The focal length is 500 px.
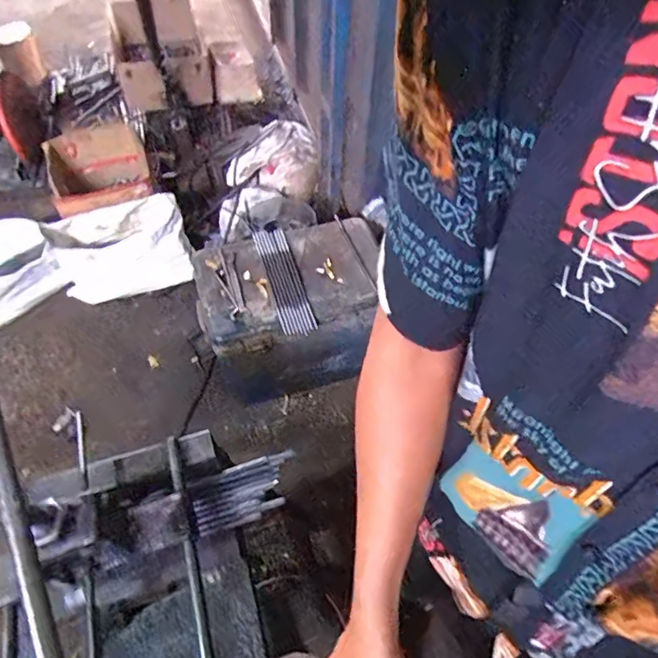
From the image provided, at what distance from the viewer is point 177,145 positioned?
2127 millimetres

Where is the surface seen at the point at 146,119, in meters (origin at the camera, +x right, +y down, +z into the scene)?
(-0.739, -0.846, 2.020)

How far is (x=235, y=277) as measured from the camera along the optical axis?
4.209 ft

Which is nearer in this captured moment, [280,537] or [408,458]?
[408,458]

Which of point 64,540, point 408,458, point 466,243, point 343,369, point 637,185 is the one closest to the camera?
point 637,185

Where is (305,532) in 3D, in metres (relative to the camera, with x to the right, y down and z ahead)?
(-0.034, 0.290, 0.697)

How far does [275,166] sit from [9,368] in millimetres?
1126

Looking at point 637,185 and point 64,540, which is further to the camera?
point 64,540

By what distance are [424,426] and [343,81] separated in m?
1.284

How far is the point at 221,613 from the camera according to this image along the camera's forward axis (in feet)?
2.055

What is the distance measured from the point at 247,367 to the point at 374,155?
675 millimetres

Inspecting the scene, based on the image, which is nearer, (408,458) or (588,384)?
(588,384)

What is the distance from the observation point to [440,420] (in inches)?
16.23

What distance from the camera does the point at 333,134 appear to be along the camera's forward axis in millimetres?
1523

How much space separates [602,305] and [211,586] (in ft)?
1.992

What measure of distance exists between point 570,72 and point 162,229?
1487mm

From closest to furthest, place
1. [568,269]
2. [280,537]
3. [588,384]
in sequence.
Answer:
[568,269] → [588,384] → [280,537]

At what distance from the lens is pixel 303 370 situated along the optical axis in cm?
134.7

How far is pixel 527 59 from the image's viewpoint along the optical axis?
19.6 centimetres

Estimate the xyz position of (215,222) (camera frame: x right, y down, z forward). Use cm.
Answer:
(-44.0, -41.1, 191.9)

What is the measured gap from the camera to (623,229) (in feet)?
0.599

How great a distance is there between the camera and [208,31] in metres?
2.339

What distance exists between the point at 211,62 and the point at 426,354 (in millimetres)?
2253
